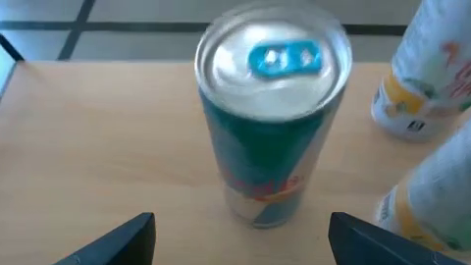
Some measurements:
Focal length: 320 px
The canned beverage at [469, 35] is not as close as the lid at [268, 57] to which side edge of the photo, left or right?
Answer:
Left.
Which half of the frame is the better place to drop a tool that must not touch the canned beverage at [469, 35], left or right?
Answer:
Left.
